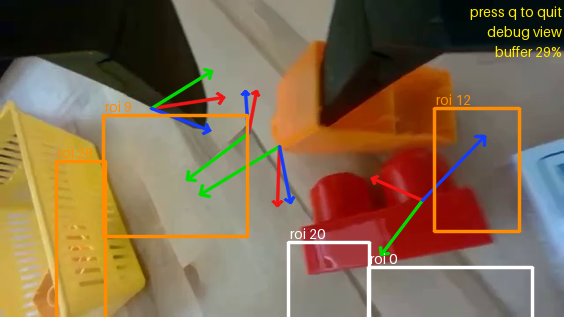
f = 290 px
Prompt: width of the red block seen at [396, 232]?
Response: 1.4 inches

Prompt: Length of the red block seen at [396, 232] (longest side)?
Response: 2.2 inches

